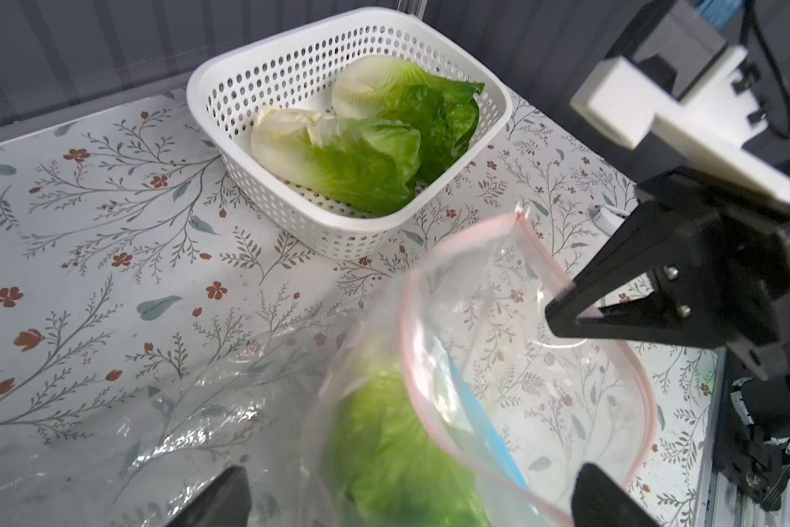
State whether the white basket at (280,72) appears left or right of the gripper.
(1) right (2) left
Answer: 2
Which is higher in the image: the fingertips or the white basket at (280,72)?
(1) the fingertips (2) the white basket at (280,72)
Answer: 2
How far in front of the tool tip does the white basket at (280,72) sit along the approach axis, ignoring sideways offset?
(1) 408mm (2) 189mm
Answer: 1
